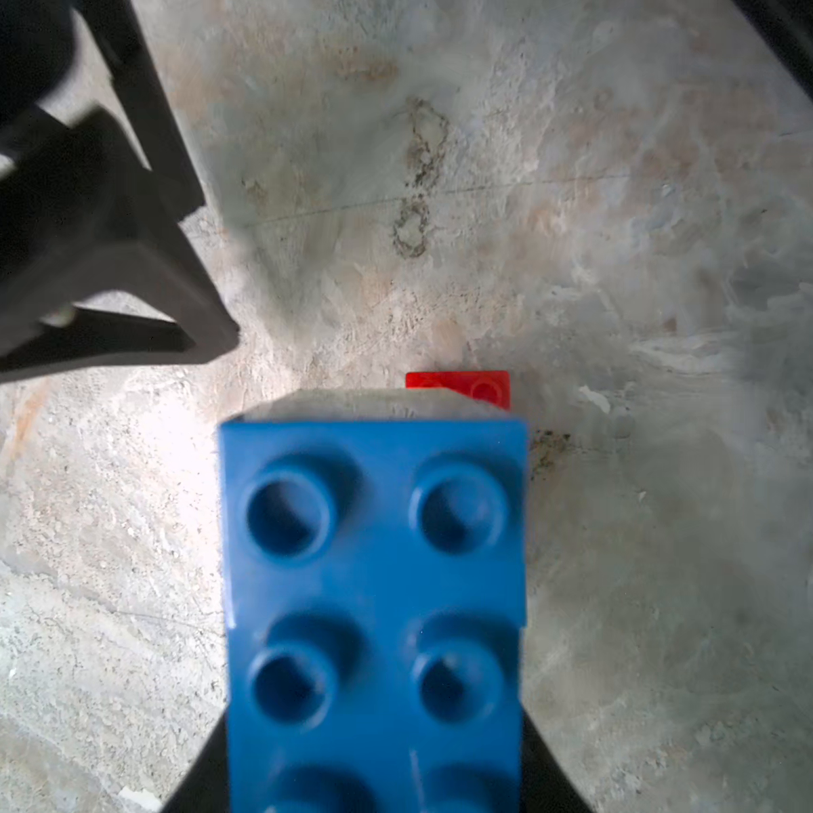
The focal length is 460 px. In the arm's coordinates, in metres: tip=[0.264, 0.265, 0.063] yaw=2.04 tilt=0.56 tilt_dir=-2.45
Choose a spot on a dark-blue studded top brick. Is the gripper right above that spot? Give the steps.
Dark-blue studded top brick: at (396, 740)
Spot straight below the gripper: (367, 662)
Offset right in the picture ≈ 0.009 m
Offset up in the picture ≈ 0.008 m (as if seen from straight overhead; perspective puts the point's pixel below the landing spot)
Picture right, in the arm's axes = (cos(yaw), sin(yaw)) = (cos(2.04), sin(2.04)) = (-0.452, 0.892)
Picture up, in the arm's axes = (-sin(yaw), cos(yaw)) = (-0.892, -0.452)
Move = offset right · picture right + offset up · picture up = 0.009 · (-0.452, 0.892) + 0.008 · (-0.892, -0.452) = (-0.011, 0.004) m
New position = tip + move = (0.264, 0.265) + (-0.011, 0.004) = (0.253, 0.269) m
Distance to move = √((-0.011)² + 0.004²) = 0.012 m
Lined up (within 0.02 m)? 0.012 < 0.02, so yes
